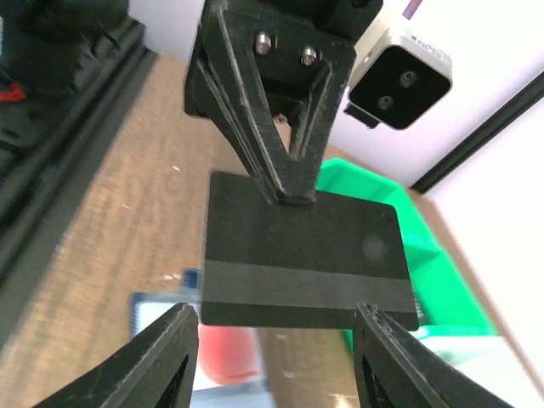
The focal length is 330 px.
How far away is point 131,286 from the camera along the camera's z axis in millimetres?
257

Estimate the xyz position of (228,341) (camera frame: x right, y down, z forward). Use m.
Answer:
(-0.033, 0.108, 0.259)

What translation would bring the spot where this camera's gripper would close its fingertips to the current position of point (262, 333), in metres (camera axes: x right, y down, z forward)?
(-0.009, 0.081, 0.199)

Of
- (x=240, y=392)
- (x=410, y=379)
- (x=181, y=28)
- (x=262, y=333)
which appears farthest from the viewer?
(x=181, y=28)

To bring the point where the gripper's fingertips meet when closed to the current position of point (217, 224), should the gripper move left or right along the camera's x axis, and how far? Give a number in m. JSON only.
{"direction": "left", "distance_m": 0.020}

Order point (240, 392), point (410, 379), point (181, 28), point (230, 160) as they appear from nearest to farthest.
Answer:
1. point (410, 379)
2. point (240, 392)
3. point (230, 160)
4. point (181, 28)

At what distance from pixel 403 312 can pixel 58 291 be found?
0.726 feet

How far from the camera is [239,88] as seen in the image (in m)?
0.127

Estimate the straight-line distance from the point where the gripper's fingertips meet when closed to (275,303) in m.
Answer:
0.013

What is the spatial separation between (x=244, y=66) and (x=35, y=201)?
0.747 feet

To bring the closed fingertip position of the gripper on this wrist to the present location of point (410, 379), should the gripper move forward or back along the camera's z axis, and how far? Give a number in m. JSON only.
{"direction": "back", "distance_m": 0.034}

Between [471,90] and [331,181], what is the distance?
0.464m

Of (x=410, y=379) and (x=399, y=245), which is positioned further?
(x=399, y=245)

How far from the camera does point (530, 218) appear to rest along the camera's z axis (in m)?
0.626

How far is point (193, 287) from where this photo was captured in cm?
27.4

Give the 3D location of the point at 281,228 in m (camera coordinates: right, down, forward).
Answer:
(0.004, 0.009, 0.121)

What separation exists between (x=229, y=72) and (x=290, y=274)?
8.0 cm

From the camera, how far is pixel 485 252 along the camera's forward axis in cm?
67.8

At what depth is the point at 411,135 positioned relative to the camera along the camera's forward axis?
771 millimetres

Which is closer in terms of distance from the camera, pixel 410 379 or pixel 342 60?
pixel 410 379

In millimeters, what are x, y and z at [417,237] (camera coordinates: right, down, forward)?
(187, 43, 419)

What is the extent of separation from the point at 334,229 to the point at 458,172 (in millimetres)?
804

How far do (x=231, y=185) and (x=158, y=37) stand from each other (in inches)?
23.11

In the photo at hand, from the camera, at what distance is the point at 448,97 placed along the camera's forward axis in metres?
0.707

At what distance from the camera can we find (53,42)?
28.8 cm

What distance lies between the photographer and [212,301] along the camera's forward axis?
0.332 ft

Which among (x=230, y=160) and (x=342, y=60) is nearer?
(x=342, y=60)
